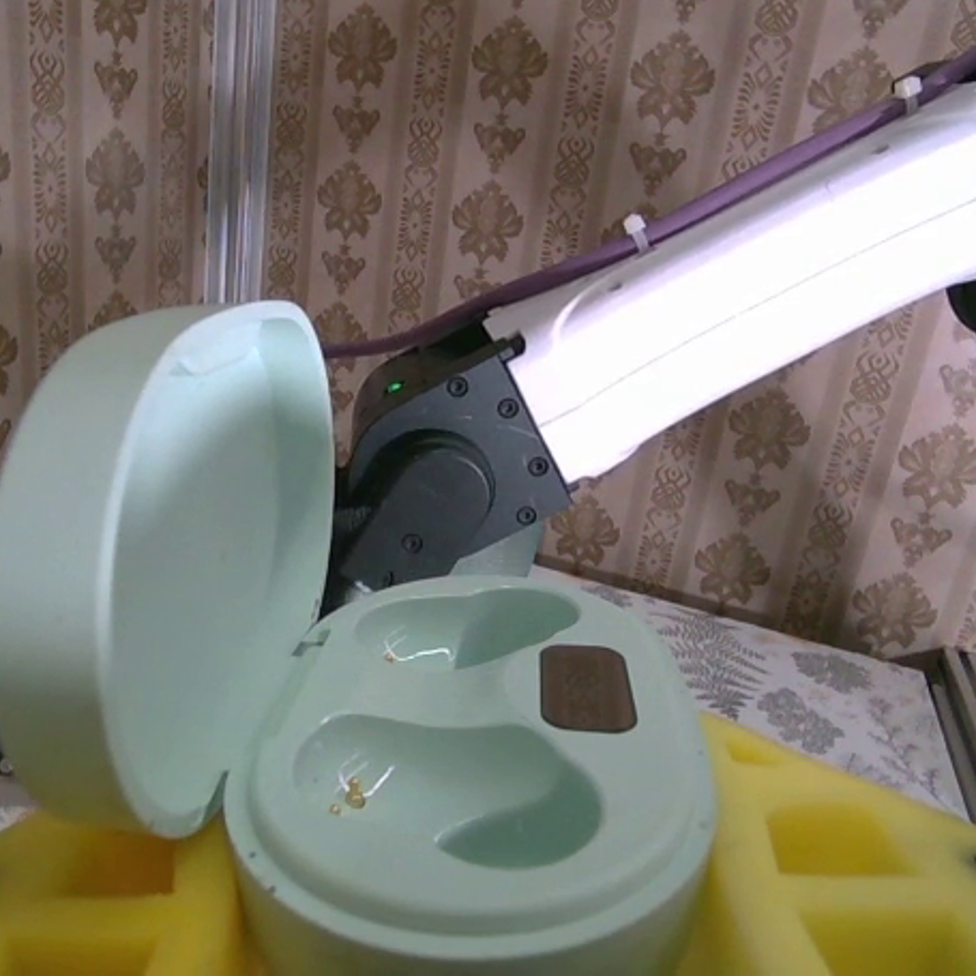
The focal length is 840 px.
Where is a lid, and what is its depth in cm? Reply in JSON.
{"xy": [157, 569], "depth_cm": 6.9}
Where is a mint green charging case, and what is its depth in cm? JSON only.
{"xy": [479, 773], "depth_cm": 6.8}
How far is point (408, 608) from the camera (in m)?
0.096
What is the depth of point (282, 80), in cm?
79.4
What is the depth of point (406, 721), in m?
0.071
